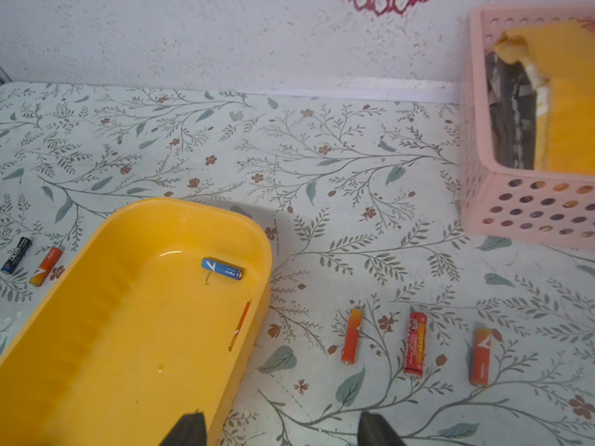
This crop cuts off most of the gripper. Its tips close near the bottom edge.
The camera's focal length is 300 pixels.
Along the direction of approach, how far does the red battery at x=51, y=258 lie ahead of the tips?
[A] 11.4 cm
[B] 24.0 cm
[B] 24.0 cm
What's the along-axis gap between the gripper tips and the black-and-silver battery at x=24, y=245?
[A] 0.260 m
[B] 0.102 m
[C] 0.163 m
[A] 0.260 m
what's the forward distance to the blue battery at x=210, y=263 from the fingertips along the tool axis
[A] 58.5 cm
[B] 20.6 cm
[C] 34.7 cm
[B] 20.6 cm
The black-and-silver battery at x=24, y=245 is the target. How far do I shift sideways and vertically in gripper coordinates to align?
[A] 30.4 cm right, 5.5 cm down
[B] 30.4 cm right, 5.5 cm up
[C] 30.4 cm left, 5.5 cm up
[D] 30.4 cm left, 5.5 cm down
[D] 30.4 cm left, 5.5 cm down
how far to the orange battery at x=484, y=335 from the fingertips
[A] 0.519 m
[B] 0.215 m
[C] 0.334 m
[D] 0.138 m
[B] 0.215 m
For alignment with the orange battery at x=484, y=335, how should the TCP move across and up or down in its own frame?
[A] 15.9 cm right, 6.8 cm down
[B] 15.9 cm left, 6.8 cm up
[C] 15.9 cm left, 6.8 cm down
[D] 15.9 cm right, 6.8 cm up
[A] 15.9 cm right, 6.8 cm down
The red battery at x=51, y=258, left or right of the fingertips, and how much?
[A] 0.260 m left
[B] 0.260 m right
[A] 0.260 m left
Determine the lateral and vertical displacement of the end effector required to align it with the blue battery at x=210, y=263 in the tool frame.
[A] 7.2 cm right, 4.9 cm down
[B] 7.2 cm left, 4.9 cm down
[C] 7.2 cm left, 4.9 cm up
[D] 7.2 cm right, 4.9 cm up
[B] 7.2 cm left, 4.9 cm down
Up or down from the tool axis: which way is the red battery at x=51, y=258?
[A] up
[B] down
[B] down
